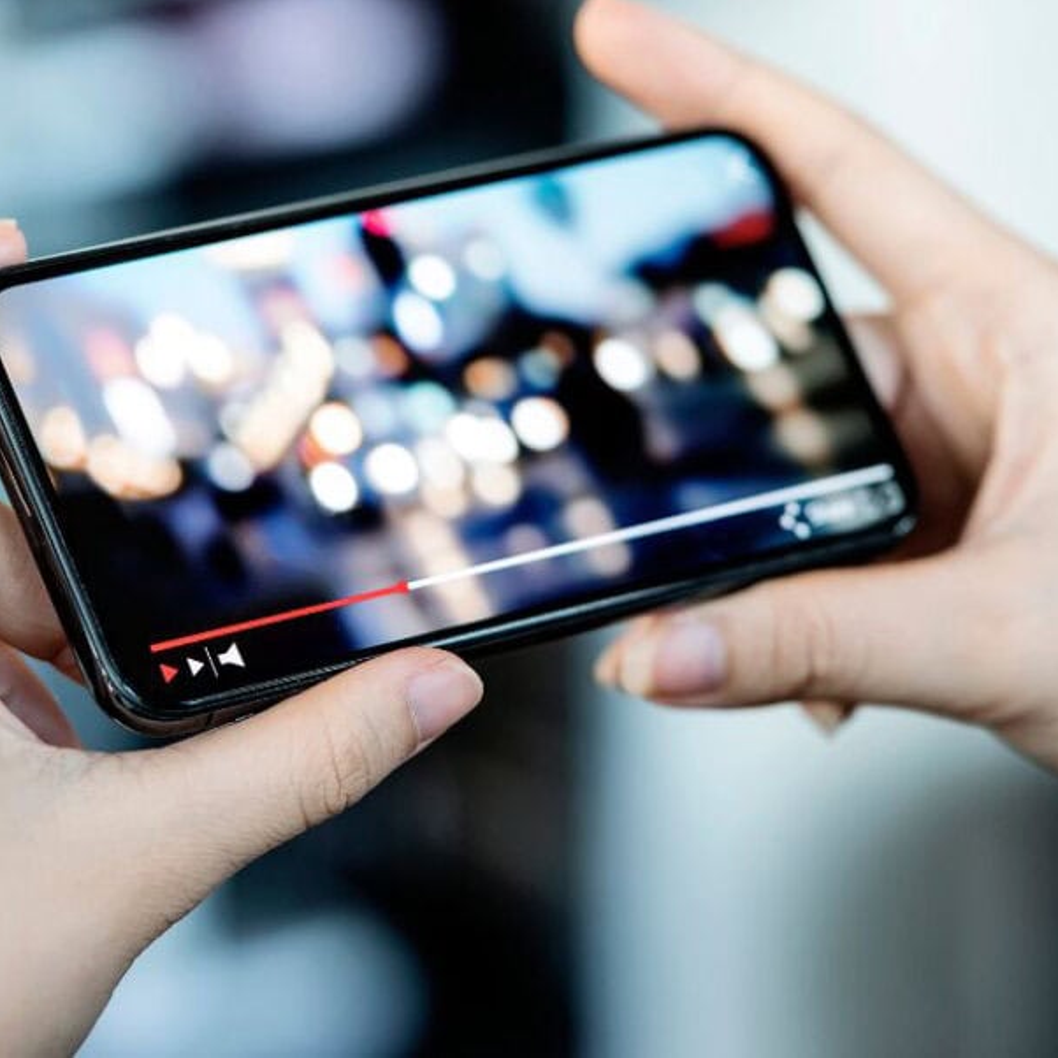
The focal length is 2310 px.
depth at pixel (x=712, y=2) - 0.56 m
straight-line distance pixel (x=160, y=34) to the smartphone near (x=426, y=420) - 0.14 m
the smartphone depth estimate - 0.38 m
